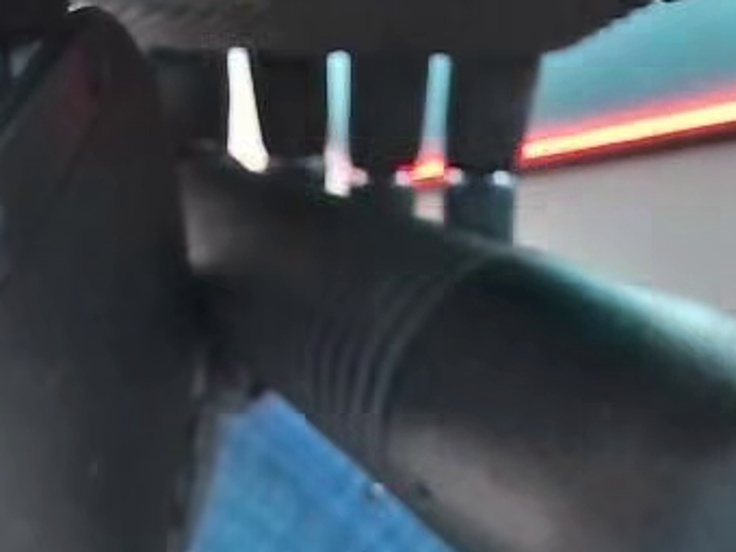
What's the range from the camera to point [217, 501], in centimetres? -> 17.6 centimetres
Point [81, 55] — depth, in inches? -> 2.3 inches
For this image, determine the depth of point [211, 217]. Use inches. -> 3.6 inches
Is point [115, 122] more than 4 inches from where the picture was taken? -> nope
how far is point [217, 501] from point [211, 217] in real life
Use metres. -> 0.111 metres
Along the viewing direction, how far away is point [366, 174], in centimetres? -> 11.5 centimetres
